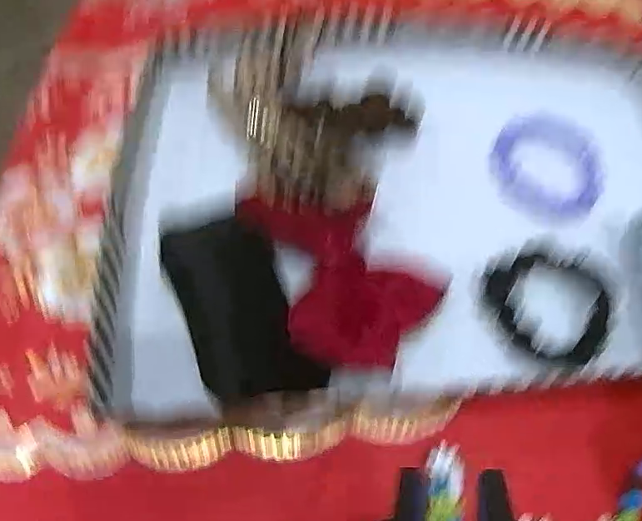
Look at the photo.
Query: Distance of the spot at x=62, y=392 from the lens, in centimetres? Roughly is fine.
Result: About 23cm.
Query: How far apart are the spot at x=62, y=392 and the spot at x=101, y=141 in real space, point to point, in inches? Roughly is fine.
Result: About 6in.
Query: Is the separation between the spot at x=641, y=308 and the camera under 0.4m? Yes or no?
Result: Yes.
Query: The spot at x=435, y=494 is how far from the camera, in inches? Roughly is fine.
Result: About 8in.
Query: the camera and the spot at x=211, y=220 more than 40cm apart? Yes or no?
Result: No.
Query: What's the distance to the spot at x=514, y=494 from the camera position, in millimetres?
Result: About 194mm.
